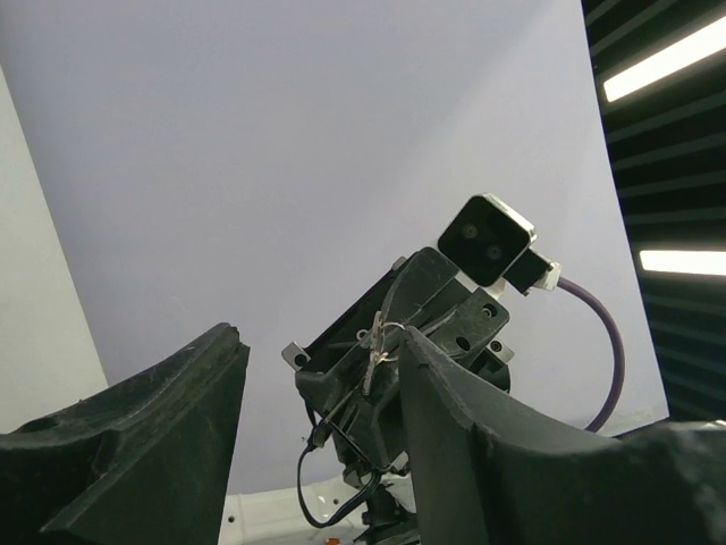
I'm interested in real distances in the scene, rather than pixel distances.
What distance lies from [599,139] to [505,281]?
71.5cm

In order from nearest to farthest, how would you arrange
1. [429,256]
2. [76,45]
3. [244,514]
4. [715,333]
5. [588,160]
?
[429,256], [244,514], [76,45], [588,160], [715,333]

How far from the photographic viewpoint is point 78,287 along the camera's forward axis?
742 mm

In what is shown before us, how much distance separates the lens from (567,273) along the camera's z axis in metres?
0.871

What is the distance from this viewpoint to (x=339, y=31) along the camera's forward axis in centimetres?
80.2

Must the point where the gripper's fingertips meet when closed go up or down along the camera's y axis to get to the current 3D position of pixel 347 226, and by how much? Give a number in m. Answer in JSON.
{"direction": "up", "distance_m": 0.094}

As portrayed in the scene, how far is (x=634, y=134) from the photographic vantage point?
2.478m

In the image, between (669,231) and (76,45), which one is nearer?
(76,45)

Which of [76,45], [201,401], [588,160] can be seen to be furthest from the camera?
[588,160]

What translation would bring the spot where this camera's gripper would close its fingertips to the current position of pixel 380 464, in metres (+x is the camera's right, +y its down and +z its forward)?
(0.021, 0.064, 0.063)

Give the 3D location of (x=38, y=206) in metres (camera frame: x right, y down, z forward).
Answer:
(-0.454, -0.093, 0.656)

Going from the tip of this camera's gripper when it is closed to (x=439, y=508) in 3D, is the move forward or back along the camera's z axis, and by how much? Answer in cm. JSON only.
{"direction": "back", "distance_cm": 6.2}

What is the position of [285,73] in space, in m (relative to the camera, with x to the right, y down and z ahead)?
(-0.127, -0.322, 0.789)

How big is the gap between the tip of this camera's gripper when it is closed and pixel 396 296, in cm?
8.8

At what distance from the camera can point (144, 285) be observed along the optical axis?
759 mm

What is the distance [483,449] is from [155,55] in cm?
85.7

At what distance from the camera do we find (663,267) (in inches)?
102.89

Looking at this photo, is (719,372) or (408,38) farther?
(719,372)

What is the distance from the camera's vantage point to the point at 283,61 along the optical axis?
2.587 feet

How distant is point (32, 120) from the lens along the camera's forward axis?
2.392 ft

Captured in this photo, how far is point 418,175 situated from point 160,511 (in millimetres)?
786

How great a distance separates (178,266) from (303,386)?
611mm

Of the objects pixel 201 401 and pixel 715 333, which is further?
pixel 715 333

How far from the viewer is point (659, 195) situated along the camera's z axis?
2485mm

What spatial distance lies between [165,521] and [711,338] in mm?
2990

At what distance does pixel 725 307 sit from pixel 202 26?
2.550m

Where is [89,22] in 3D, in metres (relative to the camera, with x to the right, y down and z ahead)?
(-0.430, -0.392, 0.742)
